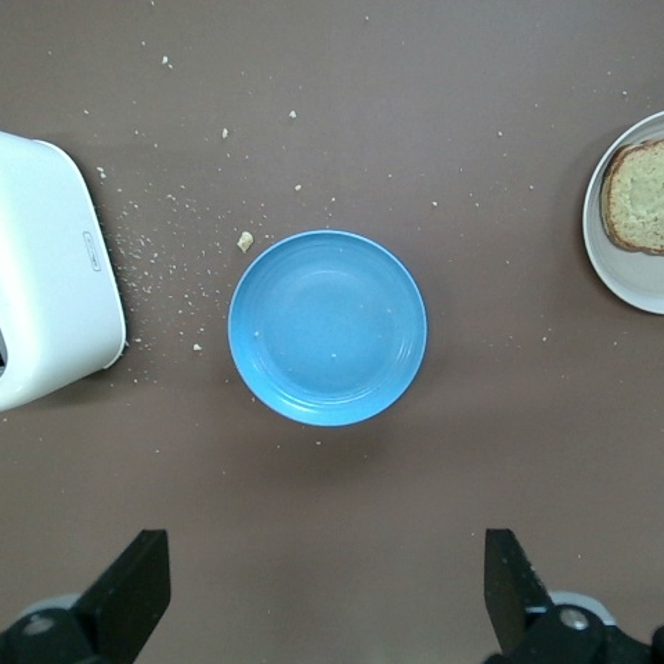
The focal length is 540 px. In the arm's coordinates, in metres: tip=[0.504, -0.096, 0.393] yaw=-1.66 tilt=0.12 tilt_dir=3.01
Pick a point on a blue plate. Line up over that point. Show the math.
Blue plate: pixel (325, 311)
Where the gripper would land: (354, 317)
Error right in the image ≈ -0.029 m
Error up in the image ≈ 0.006 m
Image right, in the arm's axes = (cos(yaw), sin(yaw)) = (cos(-1.66), sin(-1.66)) = (-0.089, -0.996)
Image up, in the arm's axes = (-sin(yaw), cos(yaw)) = (0.996, -0.089)
Move = error right × image right + error up × image up = -0.029 × (-0.089, -0.996) + 0.006 × (0.996, -0.089) = (0.009, 0.028) m
Target = tip + move = (0.504, -0.096) + (0.009, 0.028) = (0.513, -0.068) m
Length of the move = √(0.009² + 0.028²) = 0.029 m
Lined up before moving (within 0.02 m)? 0.029 ≥ 0.02, so no
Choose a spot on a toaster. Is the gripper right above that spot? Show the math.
Toaster: pixel (15, 277)
Where the gripper would land: (354, 317)
Error right in the image ≈ -0.248 m
Error up in the image ≈ 0.062 m
Image right, in the arm's axes = (cos(yaw), sin(yaw)) = (cos(-1.66), sin(-1.66)) = (-0.089, -0.996)
Image up, in the arm's axes = (-sin(yaw), cos(yaw)) = (0.996, -0.089)
Move = error right × image right + error up × image up = -0.248 × (-0.089, -0.996) + 0.062 × (0.996, -0.089) = (0.084, 0.241) m
Target = tip + move = (0.504, -0.096) + (0.084, 0.241) = (0.588, 0.145) m
Length of the move = √(0.084² + 0.241²) = 0.255 m
Lined up (within 0.02 m)? 0.255 ≥ 0.02, so no
